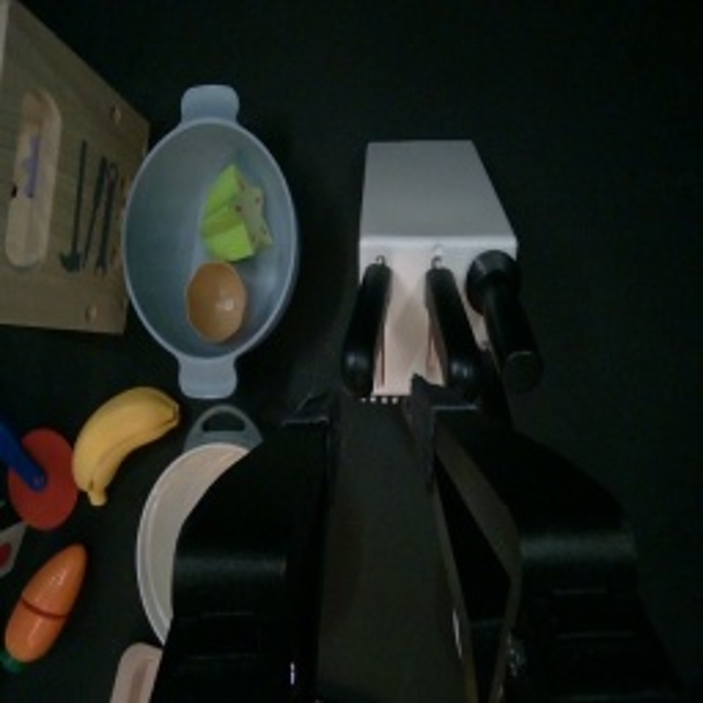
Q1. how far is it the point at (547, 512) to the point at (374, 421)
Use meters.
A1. 0.26 m

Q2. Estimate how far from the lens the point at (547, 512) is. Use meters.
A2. 0.07 m

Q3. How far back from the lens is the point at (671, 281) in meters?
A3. 0.32 m

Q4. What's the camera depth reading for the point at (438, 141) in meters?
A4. 0.32 m

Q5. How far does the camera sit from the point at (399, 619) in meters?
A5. 0.33 m

